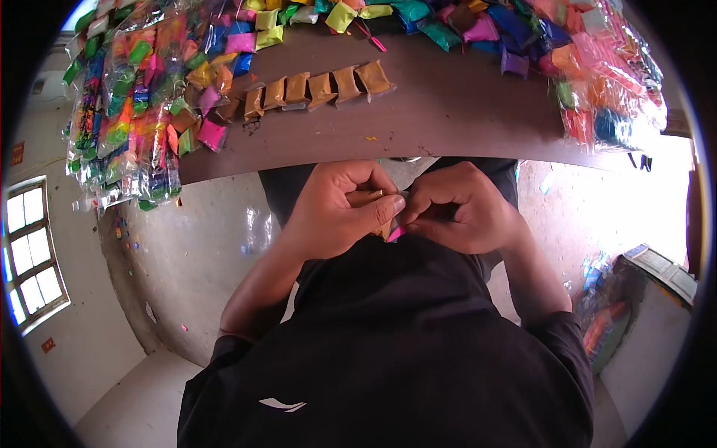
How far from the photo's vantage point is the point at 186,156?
1.365 feet

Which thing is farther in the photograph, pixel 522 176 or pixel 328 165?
pixel 522 176

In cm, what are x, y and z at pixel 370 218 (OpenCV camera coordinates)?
(1.5, -0.4, 19.8)

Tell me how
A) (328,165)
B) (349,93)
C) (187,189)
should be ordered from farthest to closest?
(187,189), (349,93), (328,165)

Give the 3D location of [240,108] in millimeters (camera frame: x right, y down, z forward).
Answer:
(-227, -229, 376)

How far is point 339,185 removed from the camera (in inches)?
8.13

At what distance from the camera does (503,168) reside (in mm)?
391

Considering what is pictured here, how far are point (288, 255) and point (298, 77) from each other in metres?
0.298

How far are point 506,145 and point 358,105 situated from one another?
265mm

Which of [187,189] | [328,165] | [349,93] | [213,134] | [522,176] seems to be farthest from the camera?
[187,189]

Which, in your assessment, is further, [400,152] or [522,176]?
[522,176]

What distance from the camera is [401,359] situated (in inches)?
7.09

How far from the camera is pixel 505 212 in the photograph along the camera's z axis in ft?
0.626

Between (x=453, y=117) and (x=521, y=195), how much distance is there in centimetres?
87.6

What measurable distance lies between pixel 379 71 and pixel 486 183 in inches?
9.75

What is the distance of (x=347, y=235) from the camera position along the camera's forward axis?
0.650 ft

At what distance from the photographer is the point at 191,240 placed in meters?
1.304

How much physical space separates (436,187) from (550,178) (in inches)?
45.72

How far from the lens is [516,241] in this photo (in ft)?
0.673

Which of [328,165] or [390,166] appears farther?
[390,166]

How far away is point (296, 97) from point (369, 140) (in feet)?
0.476

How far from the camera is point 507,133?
0.310 metres

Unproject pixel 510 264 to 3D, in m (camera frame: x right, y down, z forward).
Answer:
(0.213, 0.057, 0.255)
